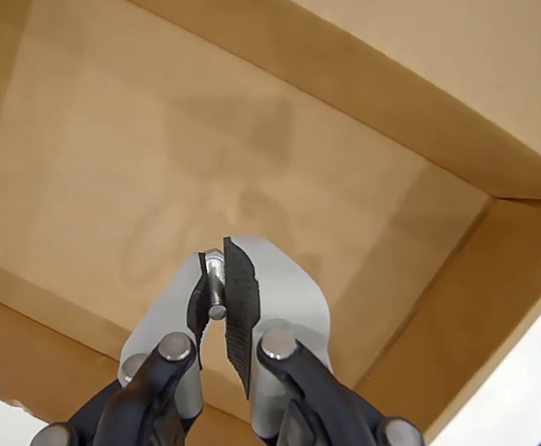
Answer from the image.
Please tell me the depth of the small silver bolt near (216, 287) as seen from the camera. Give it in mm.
122 millimeters.
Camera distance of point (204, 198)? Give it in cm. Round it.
20 centimeters.
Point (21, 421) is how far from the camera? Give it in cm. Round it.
17 centimeters.
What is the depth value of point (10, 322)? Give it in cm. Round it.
21 centimeters.
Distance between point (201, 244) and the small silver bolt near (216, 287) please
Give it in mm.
87 millimeters.
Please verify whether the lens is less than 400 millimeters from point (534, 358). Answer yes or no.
Yes.
